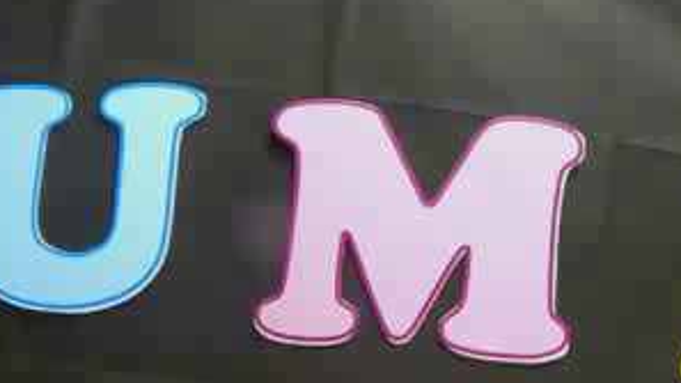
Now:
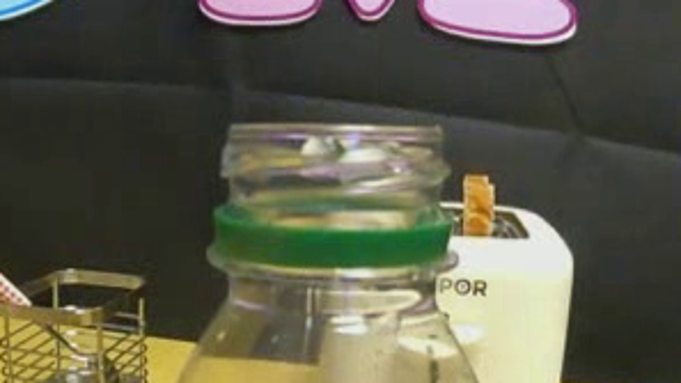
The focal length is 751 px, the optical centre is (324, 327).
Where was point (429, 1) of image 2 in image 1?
[448, 326]
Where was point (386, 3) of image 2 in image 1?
[411, 329]
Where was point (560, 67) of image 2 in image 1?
[553, 377]
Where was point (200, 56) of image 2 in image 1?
[252, 365]
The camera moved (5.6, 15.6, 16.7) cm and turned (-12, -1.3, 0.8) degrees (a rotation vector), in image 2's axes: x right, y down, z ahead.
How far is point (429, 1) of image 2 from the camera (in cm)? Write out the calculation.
Same point in image 1: (448, 326)
Lens distortion: too large to triangulate
Depth: about 60.0 cm
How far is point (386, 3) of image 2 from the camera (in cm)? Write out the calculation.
Same point in image 1: (411, 329)
Lens distortion: too large to triangulate
Depth: about 60.4 cm
